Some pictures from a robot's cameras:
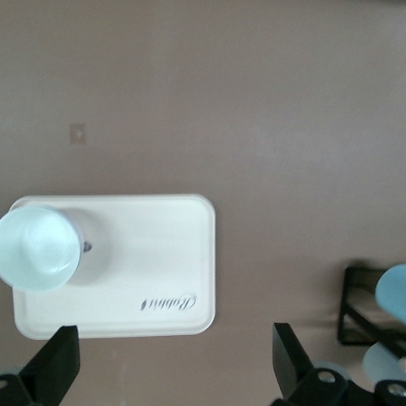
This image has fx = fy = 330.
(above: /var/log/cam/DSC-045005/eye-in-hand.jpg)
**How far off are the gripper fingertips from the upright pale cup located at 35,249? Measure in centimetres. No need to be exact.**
39

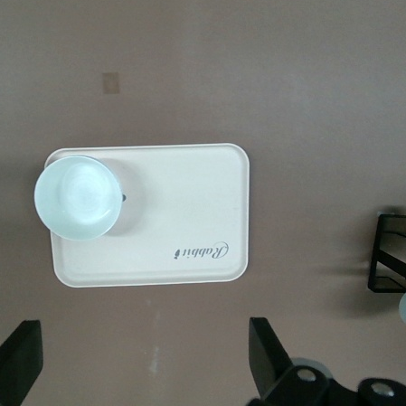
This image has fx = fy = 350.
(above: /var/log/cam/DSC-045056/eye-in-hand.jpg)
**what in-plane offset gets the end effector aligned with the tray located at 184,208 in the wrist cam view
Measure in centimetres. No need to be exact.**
right by 3; up by 0

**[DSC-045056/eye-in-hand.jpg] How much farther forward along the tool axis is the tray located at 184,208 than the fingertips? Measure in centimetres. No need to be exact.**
39

